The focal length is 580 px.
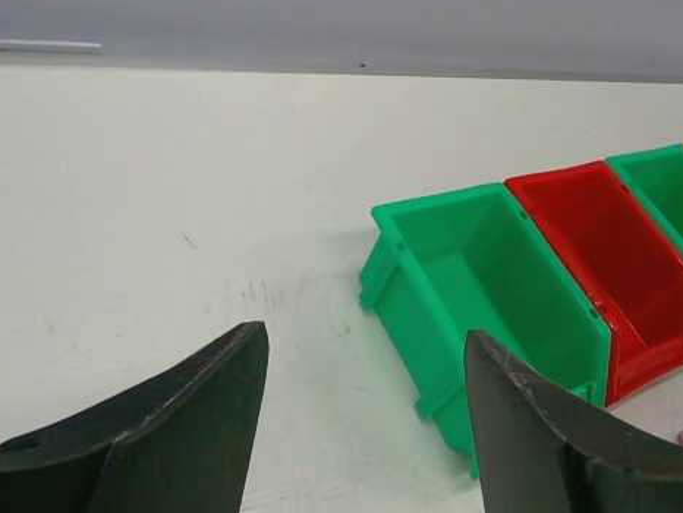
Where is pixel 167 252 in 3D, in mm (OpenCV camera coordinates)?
(-123, -2, 421)

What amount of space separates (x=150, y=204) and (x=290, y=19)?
0.251 metres

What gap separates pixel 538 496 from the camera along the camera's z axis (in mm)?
75

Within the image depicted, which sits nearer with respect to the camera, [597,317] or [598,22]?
[597,317]

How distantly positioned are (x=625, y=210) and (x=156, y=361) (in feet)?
1.269

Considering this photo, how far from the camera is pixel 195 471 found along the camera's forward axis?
0.098 meters

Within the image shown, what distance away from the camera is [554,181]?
459mm

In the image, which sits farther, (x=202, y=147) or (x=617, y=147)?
(x=617, y=147)

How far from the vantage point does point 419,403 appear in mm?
388

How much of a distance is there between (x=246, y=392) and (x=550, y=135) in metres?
0.579

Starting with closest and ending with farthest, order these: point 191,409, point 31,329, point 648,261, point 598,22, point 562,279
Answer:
point 191,409
point 31,329
point 562,279
point 648,261
point 598,22

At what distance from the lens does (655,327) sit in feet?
1.534

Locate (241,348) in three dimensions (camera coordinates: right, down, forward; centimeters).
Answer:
(-2.2, 2.0, 12.8)

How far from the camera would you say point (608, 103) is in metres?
0.703

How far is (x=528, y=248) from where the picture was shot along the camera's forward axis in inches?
16.40

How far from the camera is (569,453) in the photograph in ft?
0.224

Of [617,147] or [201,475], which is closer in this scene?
[201,475]

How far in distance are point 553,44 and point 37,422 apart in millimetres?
678

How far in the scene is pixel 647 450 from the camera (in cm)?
6.9

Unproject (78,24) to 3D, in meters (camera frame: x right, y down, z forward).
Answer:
(-0.226, -0.200, 0.516)

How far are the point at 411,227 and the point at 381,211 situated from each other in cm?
3.9

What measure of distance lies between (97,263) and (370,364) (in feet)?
0.653

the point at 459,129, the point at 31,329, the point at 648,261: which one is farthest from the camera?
the point at 459,129
